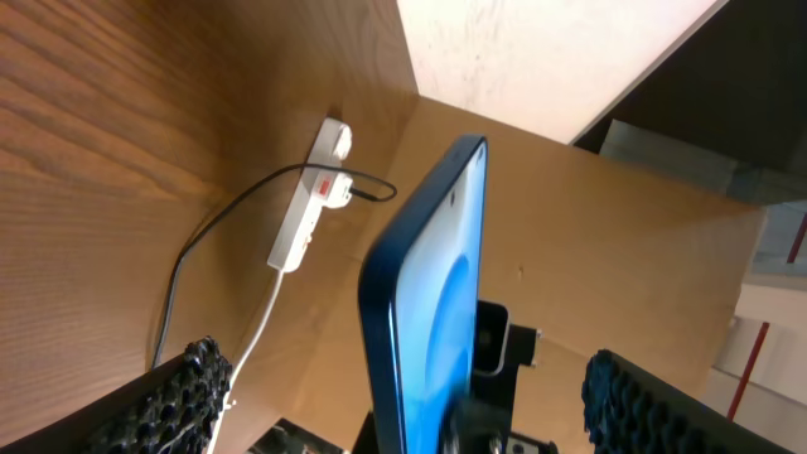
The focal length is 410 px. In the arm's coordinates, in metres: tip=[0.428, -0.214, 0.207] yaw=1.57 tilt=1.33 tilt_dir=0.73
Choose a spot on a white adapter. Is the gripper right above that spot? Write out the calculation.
White adapter: at (323, 184)
Where the gripper would land: left of the image
Gap right in the image ≈ 0.157 m
Gap up in the image ≈ -0.365 m
Image right, in the arm's axes = (cos(yaw), sin(yaw)) = (cos(1.57), sin(1.57)) = (0.001, 1.000)
Image up, in the arm's axes = (-sin(yaw), cos(yaw)) = (-1.000, 0.001)
Move = gap right × image right + gap up × image up = 0.157 × (0.001, 1.000) + (-0.365) × (-1.000, 0.001) = (0.365, 0.157) m
Target = tip + move = (0.428, -0.214) + (0.365, 0.157) = (0.793, -0.057) m
Length of the move = √(0.365² + 0.157²) = 0.397 m
Lined up (within 0.02 m)? 0.397 ≥ 0.02, so no
